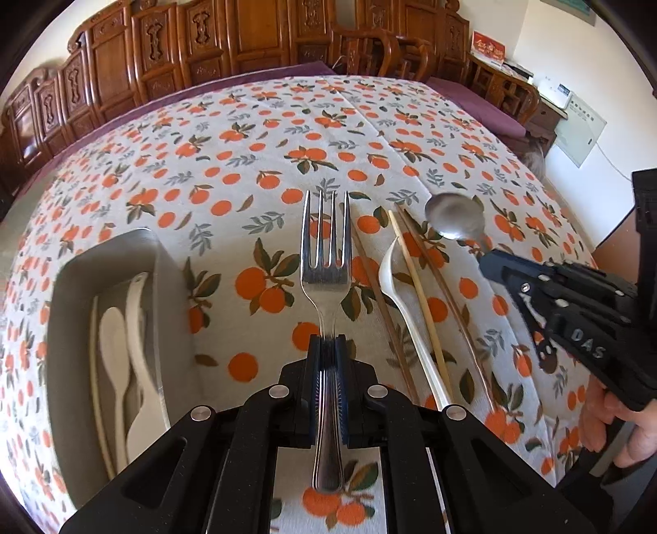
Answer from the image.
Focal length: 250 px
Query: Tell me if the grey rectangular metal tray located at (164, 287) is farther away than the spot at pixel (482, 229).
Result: No.
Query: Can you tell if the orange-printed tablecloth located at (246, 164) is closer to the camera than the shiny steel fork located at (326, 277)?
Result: No.
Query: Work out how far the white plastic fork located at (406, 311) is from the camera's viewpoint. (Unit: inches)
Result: 7 in.
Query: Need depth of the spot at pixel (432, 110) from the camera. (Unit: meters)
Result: 0.39 m.
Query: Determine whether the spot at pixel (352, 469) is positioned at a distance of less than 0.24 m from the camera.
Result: Yes.
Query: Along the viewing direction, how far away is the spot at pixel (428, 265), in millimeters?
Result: 204 mm.
